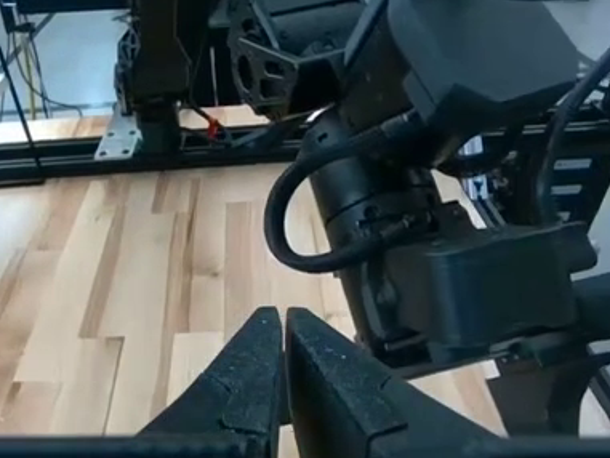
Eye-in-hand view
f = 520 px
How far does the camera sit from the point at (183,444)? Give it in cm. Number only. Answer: 3.4
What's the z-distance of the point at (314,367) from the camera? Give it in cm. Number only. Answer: 7.9
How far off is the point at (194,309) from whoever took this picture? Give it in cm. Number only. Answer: 46.7
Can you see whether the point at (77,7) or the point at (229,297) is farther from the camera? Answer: point at (77,7)
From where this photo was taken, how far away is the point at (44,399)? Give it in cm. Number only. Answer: 38.5
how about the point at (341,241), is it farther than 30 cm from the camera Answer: No.
